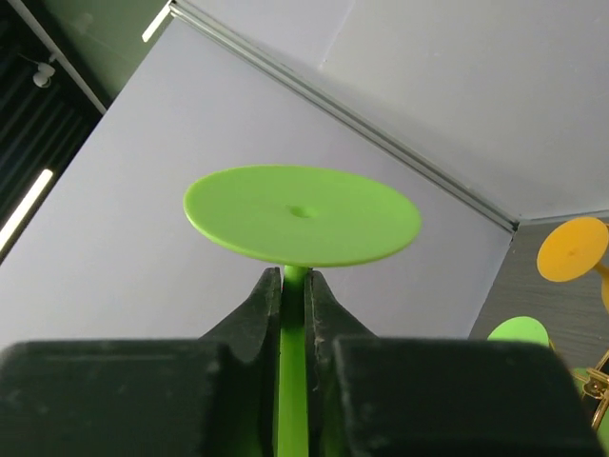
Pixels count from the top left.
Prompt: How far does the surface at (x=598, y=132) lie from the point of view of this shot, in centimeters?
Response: The surface at (x=598, y=132) sits about 55.2 centimeters away.

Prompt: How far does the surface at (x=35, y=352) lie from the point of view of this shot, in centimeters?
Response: The surface at (x=35, y=352) sits about 3.4 centimeters away.

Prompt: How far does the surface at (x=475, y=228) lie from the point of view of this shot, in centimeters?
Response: The surface at (x=475, y=228) sits about 92.5 centimeters away.

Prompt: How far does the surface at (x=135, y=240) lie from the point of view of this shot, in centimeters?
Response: The surface at (x=135, y=240) sits about 76.9 centimeters away.

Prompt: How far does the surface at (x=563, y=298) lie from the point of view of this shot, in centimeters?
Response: The surface at (x=563, y=298) sits about 66.4 centimeters away.

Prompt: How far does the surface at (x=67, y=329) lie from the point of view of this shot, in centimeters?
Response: The surface at (x=67, y=329) sits about 73.5 centimeters away.

